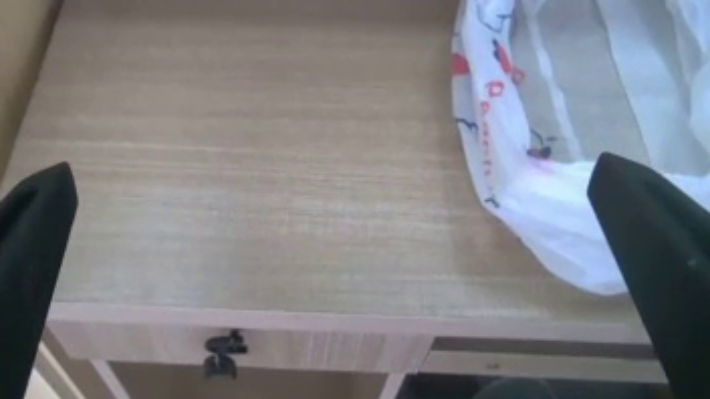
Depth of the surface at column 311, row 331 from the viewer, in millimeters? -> 487 mm
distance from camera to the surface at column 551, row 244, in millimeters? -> 433 mm
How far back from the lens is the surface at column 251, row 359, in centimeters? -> 53.2 cm
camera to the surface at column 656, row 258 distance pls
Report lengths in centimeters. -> 11.7 cm
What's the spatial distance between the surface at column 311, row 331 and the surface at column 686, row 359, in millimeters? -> 395 mm
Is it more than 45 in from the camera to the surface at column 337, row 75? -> no
